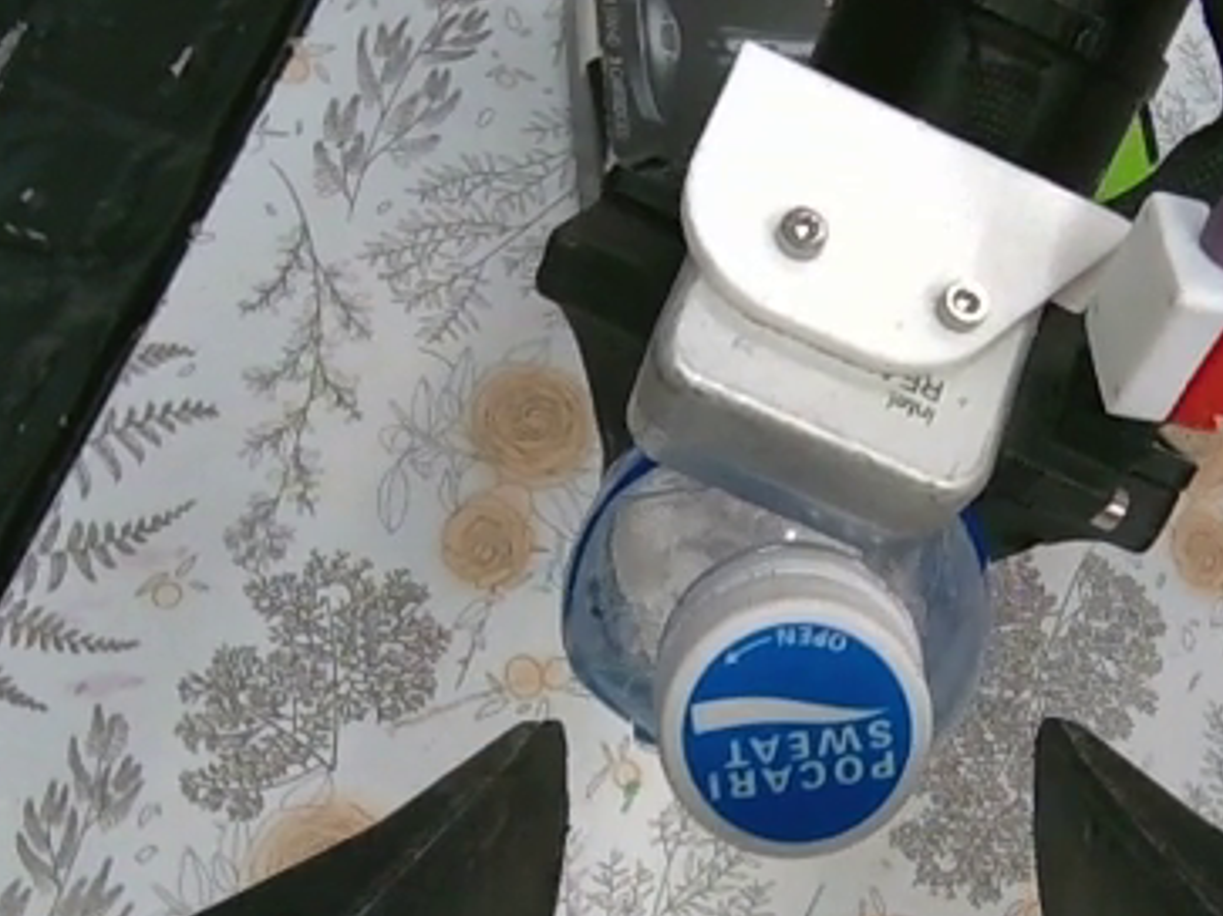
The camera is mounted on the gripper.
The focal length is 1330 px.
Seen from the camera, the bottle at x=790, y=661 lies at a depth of 13.7 centimeters.
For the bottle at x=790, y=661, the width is 5.6 centimeters.
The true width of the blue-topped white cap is 2.8 centimeters.
